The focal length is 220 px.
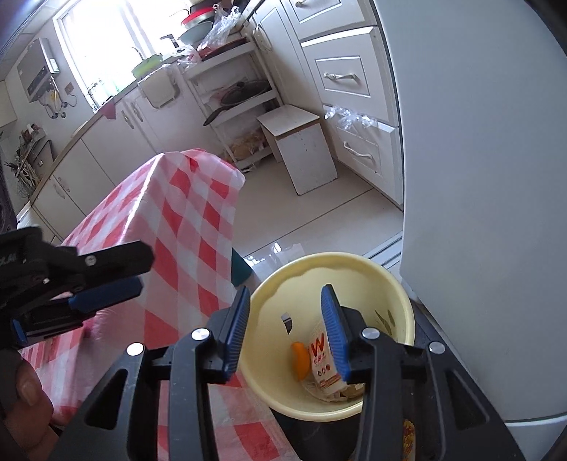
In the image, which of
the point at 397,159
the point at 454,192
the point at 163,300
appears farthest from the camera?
the point at 397,159

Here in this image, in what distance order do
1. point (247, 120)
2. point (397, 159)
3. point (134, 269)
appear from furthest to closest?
point (247, 120) → point (397, 159) → point (134, 269)

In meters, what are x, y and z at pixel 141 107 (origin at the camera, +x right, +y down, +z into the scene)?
(-0.792, -0.691, 0.925)

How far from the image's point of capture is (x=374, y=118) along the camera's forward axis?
437mm

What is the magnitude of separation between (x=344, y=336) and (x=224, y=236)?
46.4cm

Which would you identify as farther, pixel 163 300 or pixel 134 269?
pixel 163 300

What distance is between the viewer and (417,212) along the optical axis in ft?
0.825

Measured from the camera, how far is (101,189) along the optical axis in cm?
109.1

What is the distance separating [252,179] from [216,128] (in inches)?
13.09

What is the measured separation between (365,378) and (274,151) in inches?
42.24

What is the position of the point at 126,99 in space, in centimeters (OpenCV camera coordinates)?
(-87.3, -73.6, 85.9)

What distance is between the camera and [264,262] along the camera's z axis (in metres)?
0.694

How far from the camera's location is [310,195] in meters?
0.831

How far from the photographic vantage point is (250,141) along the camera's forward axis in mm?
1075

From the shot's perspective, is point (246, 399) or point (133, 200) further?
point (133, 200)

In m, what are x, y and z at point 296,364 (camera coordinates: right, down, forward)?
(0.021, 0.226, 0.330)

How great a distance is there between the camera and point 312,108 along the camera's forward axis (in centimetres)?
73.3

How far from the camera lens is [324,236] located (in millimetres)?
673

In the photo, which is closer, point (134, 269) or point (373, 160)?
point (134, 269)

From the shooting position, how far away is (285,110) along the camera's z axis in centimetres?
87.1

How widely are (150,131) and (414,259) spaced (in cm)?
135.7

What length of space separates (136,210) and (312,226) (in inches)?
21.99

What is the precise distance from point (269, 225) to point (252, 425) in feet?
2.164
